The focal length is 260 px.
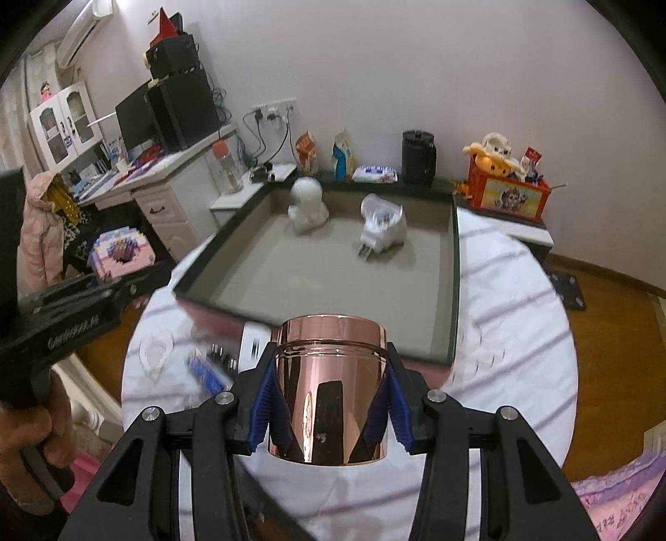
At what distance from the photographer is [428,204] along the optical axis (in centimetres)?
31.3

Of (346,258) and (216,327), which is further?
(346,258)

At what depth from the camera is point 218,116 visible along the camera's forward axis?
103.1 centimetres

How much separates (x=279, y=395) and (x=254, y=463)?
5.86 inches

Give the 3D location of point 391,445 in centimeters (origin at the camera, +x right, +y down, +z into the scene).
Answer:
(5.1, 12.9, 17.4)

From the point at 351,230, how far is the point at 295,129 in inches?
39.45

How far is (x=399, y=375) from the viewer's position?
0.293 ft

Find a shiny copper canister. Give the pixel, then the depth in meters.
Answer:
(331, 391), 0.083 meters

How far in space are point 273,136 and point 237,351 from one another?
1.20 meters

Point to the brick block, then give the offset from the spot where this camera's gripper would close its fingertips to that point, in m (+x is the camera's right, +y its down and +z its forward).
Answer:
(123,256), offset (-0.150, -0.057, 0.013)

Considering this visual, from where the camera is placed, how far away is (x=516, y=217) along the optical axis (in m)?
0.80

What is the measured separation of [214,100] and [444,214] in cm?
132.6

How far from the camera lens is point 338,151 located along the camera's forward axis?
95.3cm

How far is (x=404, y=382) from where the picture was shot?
3.35 inches

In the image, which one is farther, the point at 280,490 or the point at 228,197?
the point at 228,197

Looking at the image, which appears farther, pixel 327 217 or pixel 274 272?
pixel 327 217

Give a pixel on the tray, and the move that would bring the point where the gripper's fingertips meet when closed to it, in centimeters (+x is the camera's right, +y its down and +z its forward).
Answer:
(454, 266), offset (12.0, -5.4, 9.6)

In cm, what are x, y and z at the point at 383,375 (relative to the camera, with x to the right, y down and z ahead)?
(2.1, 3.5, 9.2)

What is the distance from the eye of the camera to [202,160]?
961 millimetres

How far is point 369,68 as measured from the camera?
2.478ft
